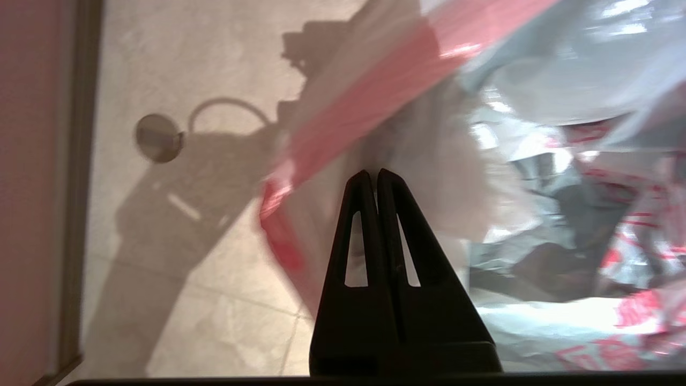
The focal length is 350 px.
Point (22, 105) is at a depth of 343 mm.
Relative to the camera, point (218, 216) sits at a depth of 450 mm.
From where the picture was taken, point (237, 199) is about 442 mm away.
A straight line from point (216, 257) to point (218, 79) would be 227 mm long.
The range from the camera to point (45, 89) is 362 mm.
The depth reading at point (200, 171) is 438 mm.
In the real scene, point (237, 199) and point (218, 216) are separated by 35 mm, point to point.
